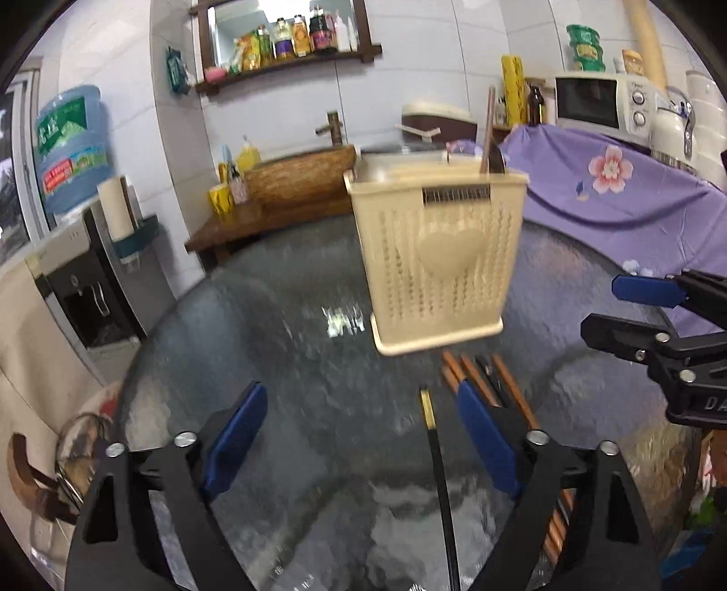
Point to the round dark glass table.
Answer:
(282, 346)

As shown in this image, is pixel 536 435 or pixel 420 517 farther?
pixel 420 517

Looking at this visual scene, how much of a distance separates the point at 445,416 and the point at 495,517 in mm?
91

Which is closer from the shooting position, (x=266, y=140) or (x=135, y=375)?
(x=135, y=375)

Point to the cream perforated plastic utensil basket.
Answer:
[436,259]

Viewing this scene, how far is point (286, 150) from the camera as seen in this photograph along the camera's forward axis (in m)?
1.011

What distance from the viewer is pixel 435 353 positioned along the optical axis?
0.837 feet

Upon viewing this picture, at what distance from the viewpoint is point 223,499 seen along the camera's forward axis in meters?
0.154

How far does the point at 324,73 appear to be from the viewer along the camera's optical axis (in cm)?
84.4

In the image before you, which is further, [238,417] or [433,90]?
[433,90]

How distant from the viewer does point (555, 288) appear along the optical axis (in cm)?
30.8

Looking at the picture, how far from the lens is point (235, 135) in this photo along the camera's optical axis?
92.7 centimetres

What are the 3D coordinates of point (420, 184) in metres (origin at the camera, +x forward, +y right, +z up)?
(0.170, 0.038, 0.080)

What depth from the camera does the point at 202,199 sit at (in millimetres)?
867

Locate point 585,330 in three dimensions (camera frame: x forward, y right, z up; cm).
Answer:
(10.7, 11.1, -1.2)

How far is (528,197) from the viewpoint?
67.4 cm

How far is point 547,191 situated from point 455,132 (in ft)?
1.372

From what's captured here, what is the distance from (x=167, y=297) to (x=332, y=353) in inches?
34.29

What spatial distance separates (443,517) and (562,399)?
140 millimetres
